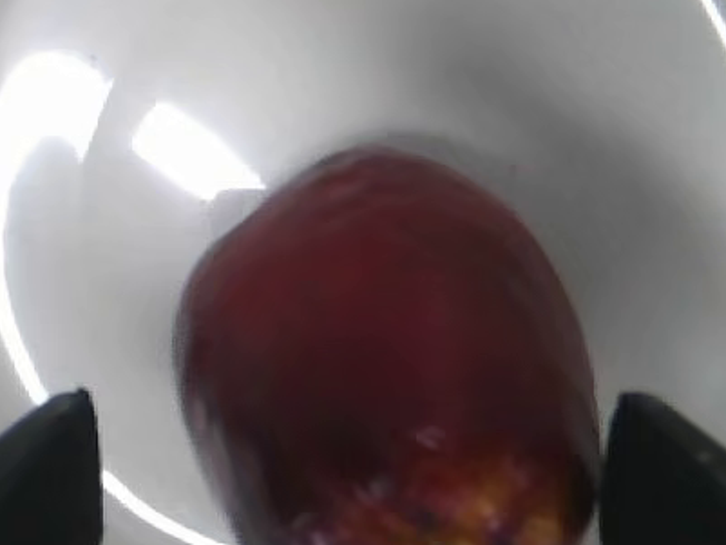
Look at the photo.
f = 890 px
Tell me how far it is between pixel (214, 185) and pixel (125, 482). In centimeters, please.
7.2
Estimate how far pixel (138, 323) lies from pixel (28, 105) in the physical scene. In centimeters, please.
5.5
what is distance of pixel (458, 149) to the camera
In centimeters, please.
19.9
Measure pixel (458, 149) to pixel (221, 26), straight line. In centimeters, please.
6.0
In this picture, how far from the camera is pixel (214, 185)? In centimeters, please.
20.0
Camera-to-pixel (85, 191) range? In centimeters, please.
19.9
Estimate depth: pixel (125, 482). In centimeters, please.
20.9
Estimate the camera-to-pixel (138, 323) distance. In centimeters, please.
20.3
